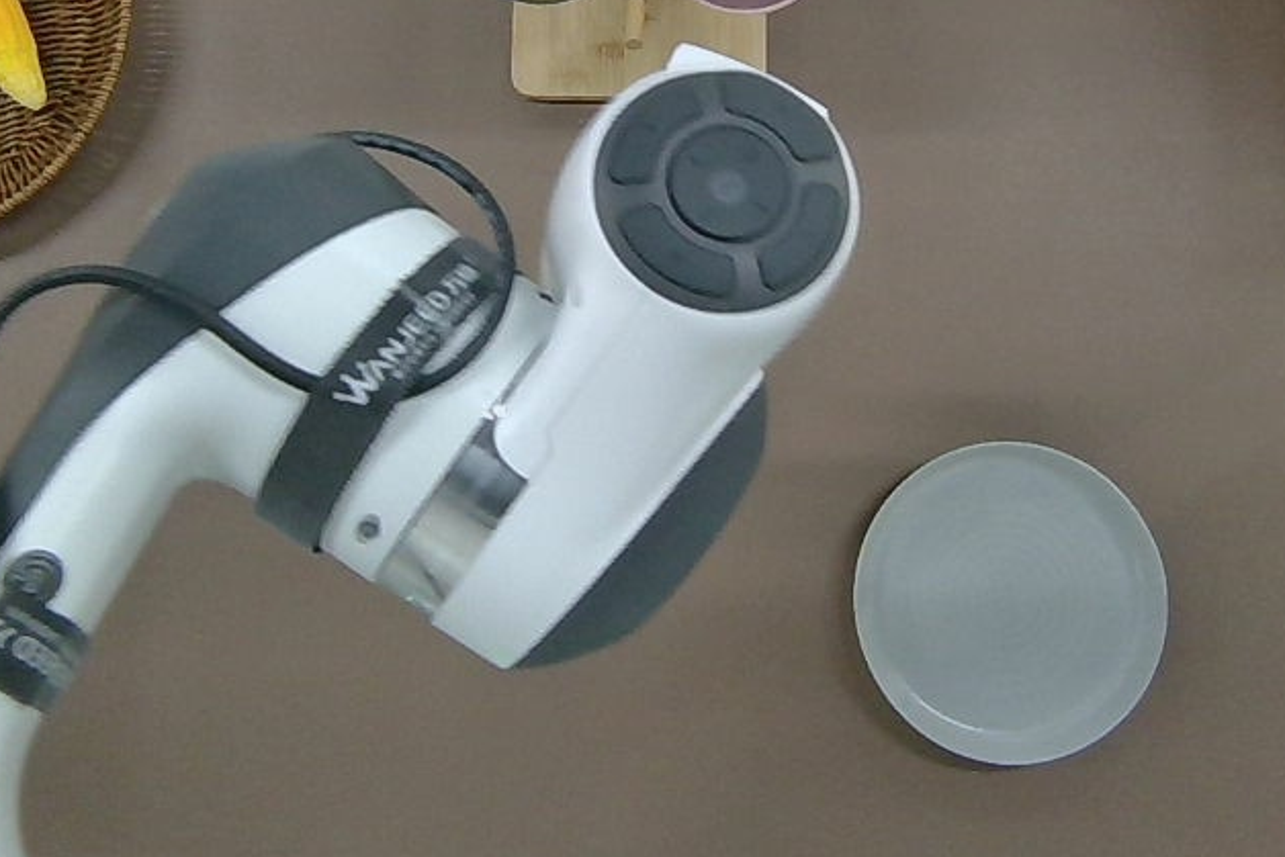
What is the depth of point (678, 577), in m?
0.390
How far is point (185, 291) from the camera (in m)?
0.370
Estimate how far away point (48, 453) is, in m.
0.361
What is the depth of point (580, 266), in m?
0.363
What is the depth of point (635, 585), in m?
0.380
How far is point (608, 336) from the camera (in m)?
0.359
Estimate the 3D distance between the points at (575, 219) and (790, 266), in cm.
5.7
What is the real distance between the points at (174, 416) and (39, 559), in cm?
4.6
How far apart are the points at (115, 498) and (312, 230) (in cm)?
8.4
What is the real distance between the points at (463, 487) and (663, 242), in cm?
8.5
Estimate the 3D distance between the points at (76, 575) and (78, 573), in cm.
0.1
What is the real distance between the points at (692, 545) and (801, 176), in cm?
10.6
